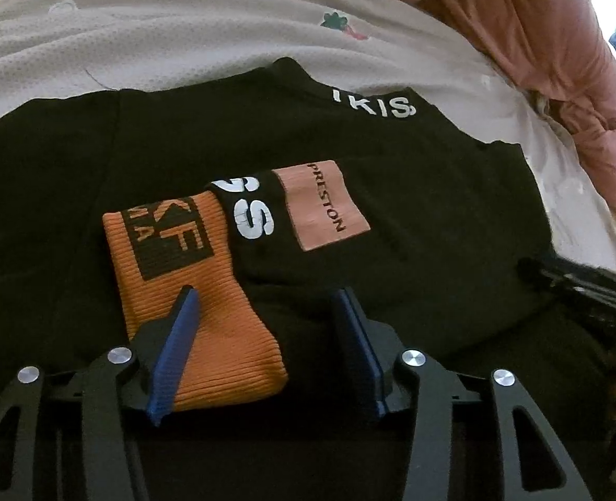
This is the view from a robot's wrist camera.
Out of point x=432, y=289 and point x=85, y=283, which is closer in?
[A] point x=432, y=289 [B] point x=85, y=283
B
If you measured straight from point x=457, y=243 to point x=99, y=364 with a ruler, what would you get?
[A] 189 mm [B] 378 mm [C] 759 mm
A
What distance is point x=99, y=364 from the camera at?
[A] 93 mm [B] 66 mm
B
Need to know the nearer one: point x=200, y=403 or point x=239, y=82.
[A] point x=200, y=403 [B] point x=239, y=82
A
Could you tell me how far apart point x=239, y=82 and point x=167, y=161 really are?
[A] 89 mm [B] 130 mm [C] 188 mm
A
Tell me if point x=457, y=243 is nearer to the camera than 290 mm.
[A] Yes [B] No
A
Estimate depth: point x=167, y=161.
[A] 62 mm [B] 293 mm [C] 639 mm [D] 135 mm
D
